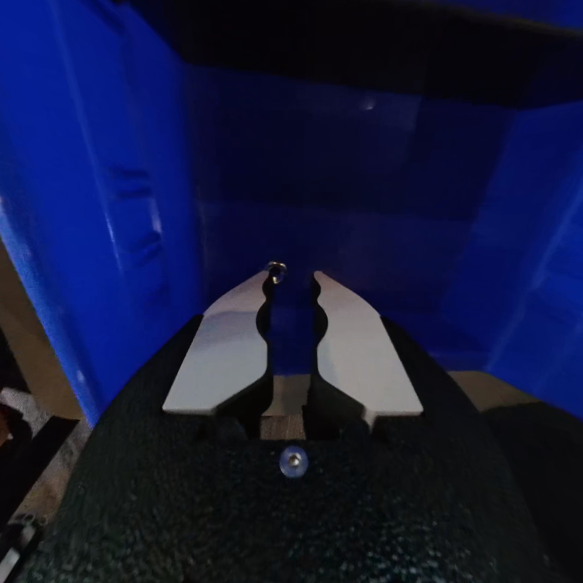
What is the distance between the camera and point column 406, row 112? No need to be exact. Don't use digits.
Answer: fourteen centimetres
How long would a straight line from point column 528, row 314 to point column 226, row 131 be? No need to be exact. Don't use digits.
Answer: twenty centimetres
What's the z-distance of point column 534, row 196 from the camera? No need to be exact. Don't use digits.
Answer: fourteen centimetres
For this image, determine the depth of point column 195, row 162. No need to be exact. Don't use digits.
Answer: thirteen centimetres
